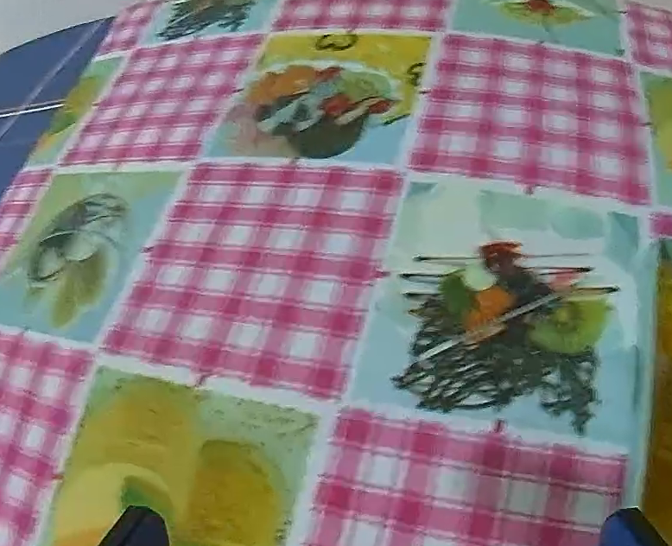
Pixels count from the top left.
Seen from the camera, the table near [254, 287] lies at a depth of 9.7 in.
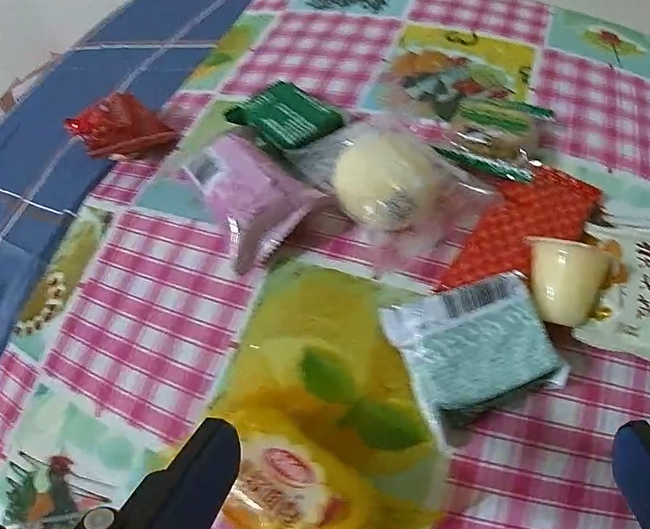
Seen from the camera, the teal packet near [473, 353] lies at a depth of 7.2 in.
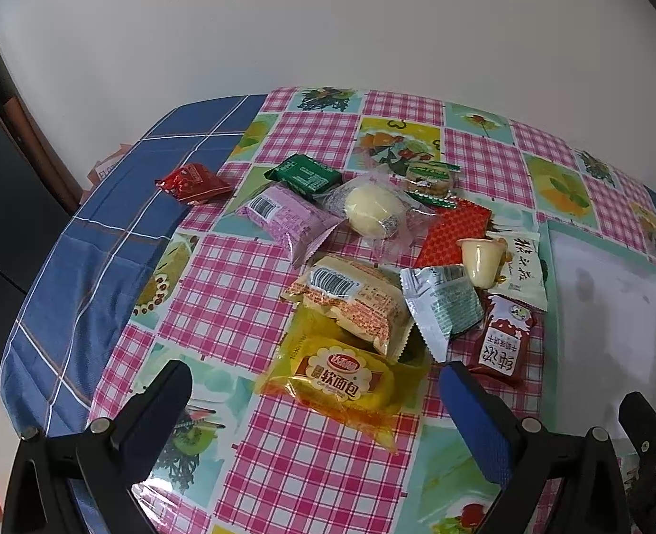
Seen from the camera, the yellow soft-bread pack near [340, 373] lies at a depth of 7.0 in.
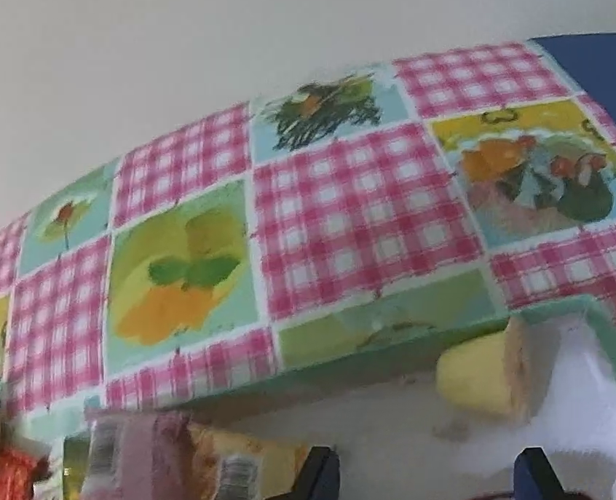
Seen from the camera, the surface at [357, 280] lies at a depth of 9.7 in.
